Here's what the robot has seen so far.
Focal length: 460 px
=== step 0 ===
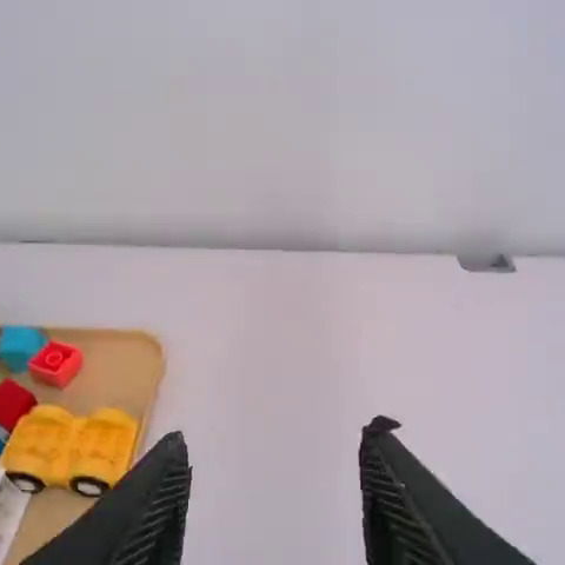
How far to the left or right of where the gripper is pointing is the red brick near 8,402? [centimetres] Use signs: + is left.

+21.5

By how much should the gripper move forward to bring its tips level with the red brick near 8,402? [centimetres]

22.1

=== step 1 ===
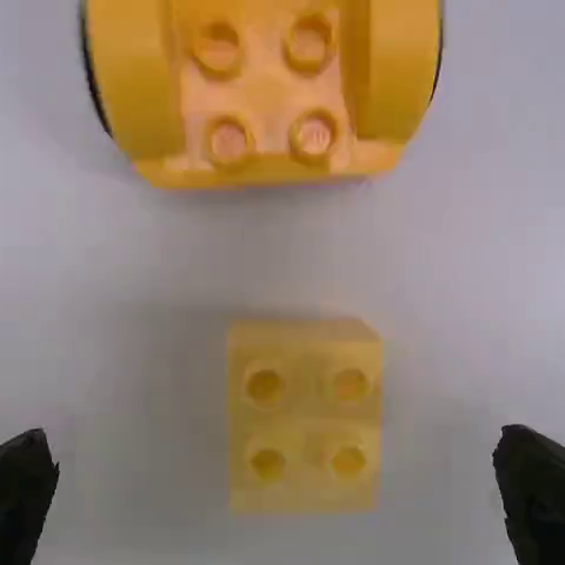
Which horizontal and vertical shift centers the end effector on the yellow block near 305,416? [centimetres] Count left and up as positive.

-0.6, +0.8

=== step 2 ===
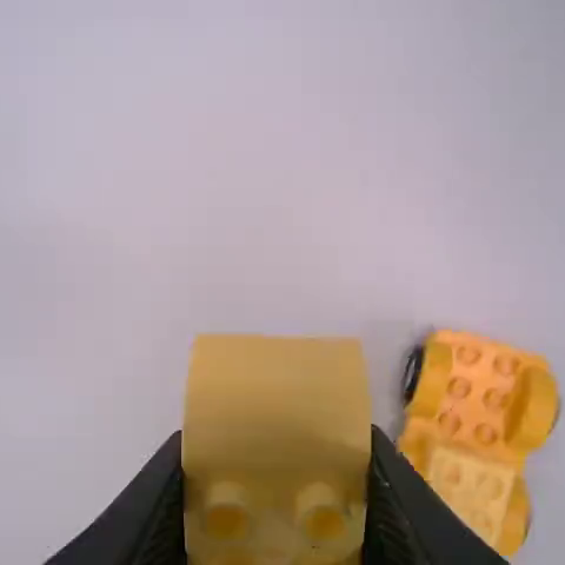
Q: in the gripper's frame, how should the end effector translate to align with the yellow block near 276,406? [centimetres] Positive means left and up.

+0.0, +1.9

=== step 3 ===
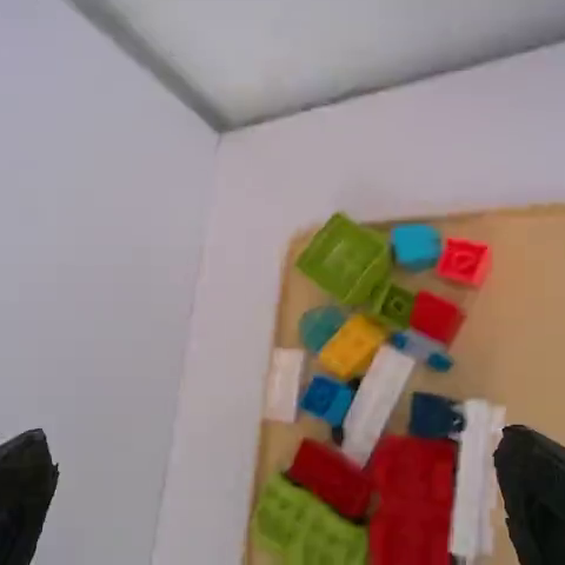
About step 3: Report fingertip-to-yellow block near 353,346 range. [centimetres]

29.8

